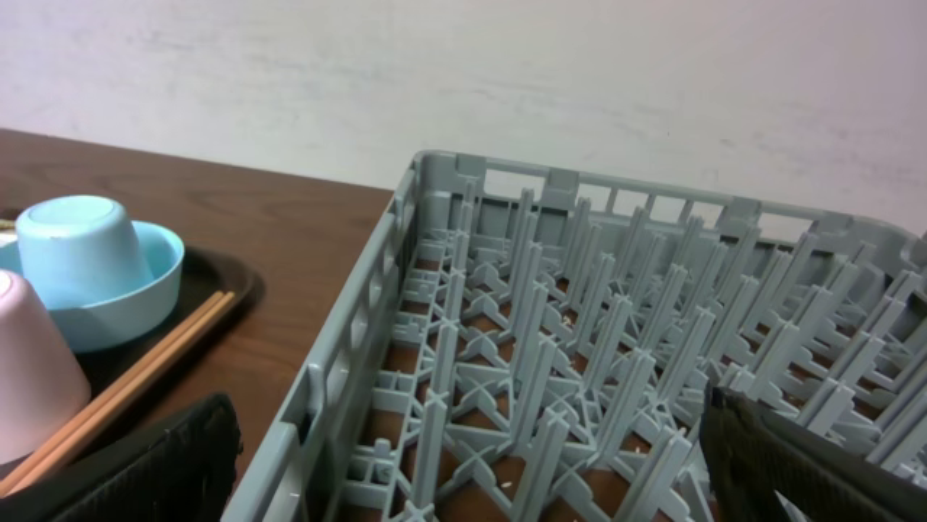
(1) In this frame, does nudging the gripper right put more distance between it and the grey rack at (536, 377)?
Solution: No
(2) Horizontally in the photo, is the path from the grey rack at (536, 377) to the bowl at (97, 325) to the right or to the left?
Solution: Left
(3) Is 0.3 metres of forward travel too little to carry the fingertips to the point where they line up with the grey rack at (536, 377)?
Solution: No
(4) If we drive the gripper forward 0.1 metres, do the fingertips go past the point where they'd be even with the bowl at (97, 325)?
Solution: No
